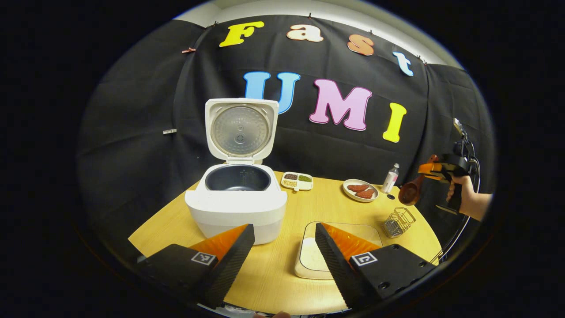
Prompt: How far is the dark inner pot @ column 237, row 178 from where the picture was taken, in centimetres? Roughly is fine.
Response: around 50 cm

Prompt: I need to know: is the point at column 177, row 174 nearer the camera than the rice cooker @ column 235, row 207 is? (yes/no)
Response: no

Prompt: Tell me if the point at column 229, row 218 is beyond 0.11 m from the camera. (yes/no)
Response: yes

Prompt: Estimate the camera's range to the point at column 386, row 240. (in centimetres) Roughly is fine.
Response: around 32 cm

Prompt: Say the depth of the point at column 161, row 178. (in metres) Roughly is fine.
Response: around 0.67 m

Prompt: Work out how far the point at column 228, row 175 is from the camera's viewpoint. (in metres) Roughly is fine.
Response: around 0.48 m

